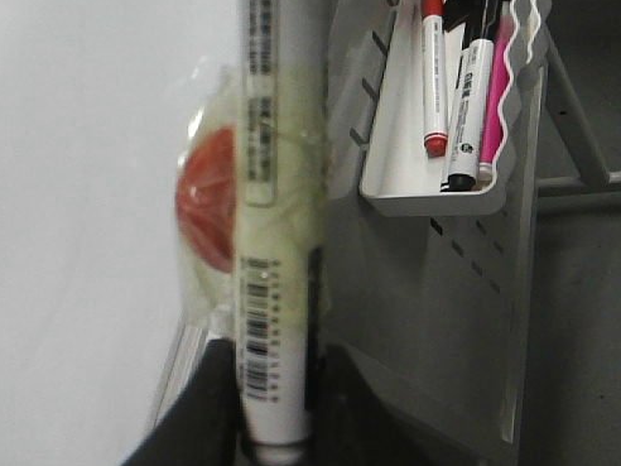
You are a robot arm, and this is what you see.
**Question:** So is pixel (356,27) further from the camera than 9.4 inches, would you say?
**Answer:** yep

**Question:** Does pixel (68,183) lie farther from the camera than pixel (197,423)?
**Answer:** yep

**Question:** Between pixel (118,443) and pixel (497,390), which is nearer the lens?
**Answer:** pixel (118,443)

